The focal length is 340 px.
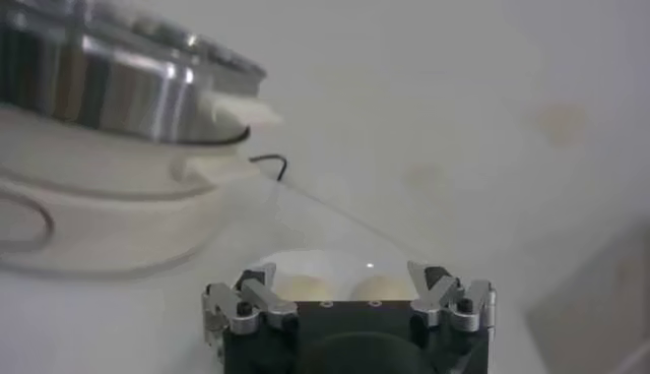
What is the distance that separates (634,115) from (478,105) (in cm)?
22.0

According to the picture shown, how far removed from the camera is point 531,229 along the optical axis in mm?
583

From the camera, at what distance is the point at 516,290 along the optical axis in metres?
0.61

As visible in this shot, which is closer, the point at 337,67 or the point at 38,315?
the point at 38,315

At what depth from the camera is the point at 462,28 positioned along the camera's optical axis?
1.758 feet

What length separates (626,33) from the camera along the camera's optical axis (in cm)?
48.5

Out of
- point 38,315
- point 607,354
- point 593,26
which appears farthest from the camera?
point 607,354

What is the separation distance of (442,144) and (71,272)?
54.1cm

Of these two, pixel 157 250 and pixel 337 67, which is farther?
pixel 337 67

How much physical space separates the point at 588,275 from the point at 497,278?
14.5 cm

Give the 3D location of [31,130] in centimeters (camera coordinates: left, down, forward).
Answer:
(21.2, -4.3, 23.8)

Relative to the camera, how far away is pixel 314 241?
1.753ft

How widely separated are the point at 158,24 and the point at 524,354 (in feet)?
2.36

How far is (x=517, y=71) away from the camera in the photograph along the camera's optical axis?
0.53 metres

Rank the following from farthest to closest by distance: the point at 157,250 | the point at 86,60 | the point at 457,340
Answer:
the point at 157,250 → the point at 86,60 → the point at 457,340

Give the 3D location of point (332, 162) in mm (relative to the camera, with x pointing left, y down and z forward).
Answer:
(-7, -56, 652)

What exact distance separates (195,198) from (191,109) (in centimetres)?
10.0

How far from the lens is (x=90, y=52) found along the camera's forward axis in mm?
226

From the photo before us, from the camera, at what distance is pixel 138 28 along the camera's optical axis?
1.513 feet

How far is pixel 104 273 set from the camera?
319mm

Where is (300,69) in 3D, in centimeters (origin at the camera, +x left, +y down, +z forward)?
(5.4, -22.9, 63.4)

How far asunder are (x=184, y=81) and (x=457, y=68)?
44.9cm

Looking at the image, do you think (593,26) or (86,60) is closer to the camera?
(86,60)
